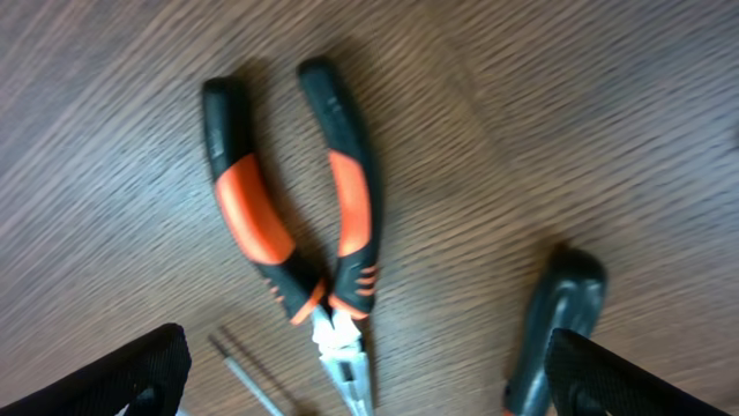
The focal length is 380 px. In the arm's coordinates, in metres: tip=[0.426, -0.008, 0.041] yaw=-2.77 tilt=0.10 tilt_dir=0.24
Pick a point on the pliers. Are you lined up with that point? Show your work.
Pliers: pixel (340, 305)
Spot straight below the gripper: (377, 263)
Error right in the picture: about -0.013 m
Error up in the picture: about -0.019 m
Picture right, in the arm's axes = (cos(yaw), sin(yaw)) = (cos(-2.77), sin(-2.77)) = (-0.932, -0.363)
Picture up, in the arm's axes = (-sin(yaw), cos(yaw)) = (0.363, -0.932)
Move = error right * picture right + error up * picture up = -0.013 * (-0.932, -0.363) + (-0.019) * (0.363, -0.932) = (0.005, 0.022) m
New position = tip + move = (0.426, -0.008) + (0.005, 0.022) = (0.431, 0.014) m
Distance to move = sqrt(0.005^2 + 0.022^2) = 0.023 m
Lined up (within 0.02 m)? 0.023 >= 0.02, so no
